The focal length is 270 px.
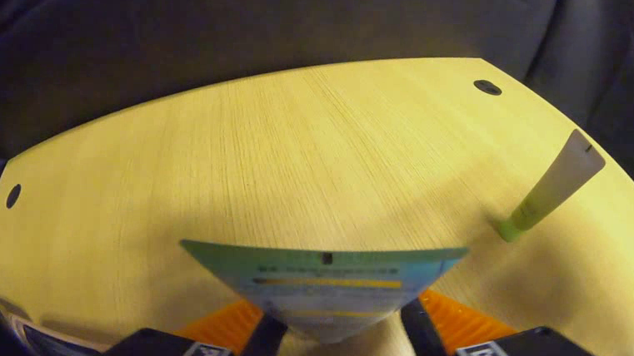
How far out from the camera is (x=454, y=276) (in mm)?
188

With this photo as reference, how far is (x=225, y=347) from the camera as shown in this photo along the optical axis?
0.255 feet

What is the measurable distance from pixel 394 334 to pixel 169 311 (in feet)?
0.572

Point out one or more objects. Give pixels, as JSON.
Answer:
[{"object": "wooden table", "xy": [313, 139]}, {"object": "teal skin care tube", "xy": [323, 284]}, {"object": "green cap", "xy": [509, 229]}]

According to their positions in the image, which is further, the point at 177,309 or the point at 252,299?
the point at 177,309

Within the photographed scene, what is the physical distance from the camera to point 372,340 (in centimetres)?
15.7

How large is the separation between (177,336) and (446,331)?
0.351 feet

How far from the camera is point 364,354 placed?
149 millimetres

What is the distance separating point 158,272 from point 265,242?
10.2 cm

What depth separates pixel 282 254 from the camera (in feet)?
0.228

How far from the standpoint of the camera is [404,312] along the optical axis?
112 mm

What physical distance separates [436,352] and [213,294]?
6.56 inches

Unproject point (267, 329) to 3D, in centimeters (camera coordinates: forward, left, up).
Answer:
(9.9, 2.4, -7.6)

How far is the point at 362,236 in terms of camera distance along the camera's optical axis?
21.4 centimetres

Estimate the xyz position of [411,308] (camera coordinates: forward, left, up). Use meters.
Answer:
(0.111, -0.045, -0.074)

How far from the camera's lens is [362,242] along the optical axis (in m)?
0.211

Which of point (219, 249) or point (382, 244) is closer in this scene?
point (219, 249)

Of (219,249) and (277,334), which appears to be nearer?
(219,249)
